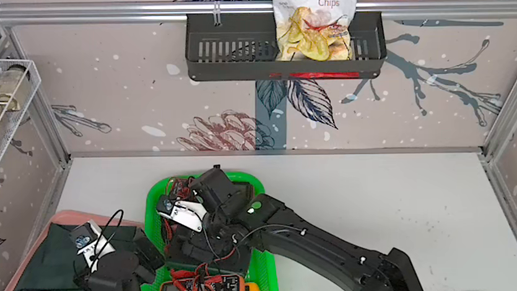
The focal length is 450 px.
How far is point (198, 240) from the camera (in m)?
0.839
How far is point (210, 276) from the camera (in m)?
0.901
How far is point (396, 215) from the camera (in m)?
1.102
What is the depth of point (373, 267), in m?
0.602
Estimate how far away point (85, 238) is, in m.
0.690
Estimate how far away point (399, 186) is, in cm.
115.0
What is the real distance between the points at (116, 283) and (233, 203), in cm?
23.0
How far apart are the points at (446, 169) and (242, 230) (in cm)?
75.2
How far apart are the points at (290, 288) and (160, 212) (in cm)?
34.0
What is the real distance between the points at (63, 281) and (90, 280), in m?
0.293
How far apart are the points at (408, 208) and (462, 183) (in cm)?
18.0
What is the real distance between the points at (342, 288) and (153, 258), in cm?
32.3
